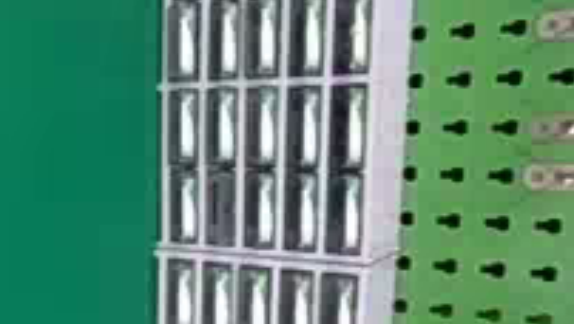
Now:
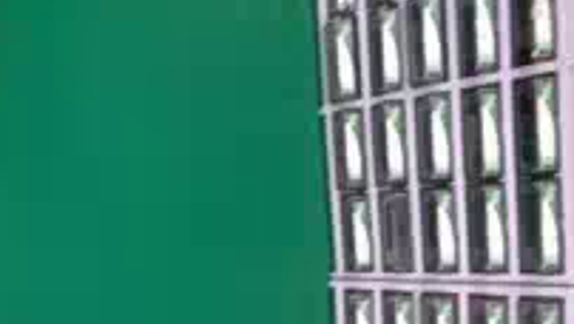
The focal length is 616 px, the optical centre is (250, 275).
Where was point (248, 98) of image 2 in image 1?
[93, 63]
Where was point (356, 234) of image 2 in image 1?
[183, 207]
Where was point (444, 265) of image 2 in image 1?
[262, 242]
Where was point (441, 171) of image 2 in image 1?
[266, 158]
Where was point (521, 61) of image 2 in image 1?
[340, 70]
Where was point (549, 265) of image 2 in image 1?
[349, 247]
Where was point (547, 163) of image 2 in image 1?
[354, 160]
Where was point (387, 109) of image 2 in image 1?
[222, 94]
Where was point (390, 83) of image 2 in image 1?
[226, 71]
